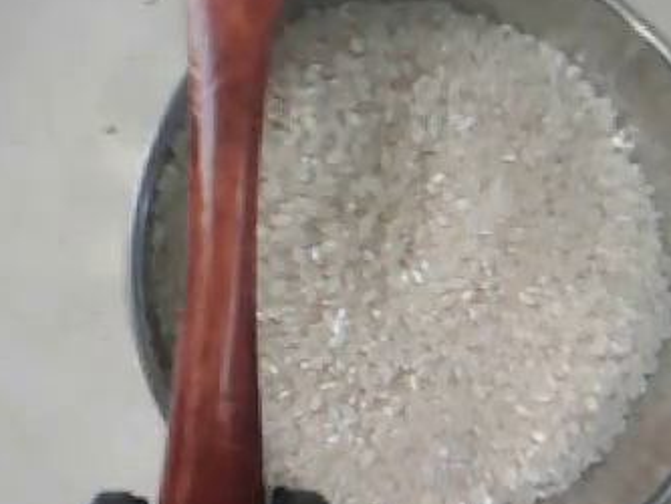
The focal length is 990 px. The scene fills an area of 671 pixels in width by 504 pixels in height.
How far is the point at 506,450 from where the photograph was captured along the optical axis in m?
0.241

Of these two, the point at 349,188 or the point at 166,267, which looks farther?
the point at 349,188

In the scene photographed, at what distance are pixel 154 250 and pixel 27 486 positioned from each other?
8.6cm

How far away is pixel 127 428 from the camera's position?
257 millimetres

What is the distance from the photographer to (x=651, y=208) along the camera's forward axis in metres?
0.250

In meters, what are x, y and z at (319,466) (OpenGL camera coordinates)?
(-0.004, -0.050, -0.229)

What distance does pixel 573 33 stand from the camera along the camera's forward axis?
0.237 meters

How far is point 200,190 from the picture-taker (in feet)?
0.350

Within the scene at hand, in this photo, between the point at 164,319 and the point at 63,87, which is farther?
the point at 63,87

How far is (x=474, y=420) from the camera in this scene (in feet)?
0.790

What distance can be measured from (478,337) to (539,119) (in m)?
0.054

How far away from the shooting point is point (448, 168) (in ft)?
0.822

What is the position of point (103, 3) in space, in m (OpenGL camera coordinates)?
(-0.060, 0.065, -0.257)

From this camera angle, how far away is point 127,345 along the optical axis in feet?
0.844

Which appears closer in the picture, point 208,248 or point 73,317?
point 208,248

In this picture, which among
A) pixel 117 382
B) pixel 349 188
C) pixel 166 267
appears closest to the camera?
pixel 166 267

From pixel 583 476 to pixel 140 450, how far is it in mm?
111

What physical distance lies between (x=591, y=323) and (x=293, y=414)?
2.97 inches

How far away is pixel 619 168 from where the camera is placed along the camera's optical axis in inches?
9.82

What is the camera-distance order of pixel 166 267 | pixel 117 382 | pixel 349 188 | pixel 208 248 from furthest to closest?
pixel 117 382
pixel 349 188
pixel 166 267
pixel 208 248

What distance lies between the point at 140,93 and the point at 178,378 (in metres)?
0.168

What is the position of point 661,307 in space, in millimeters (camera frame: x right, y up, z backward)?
(77, -13, -248)
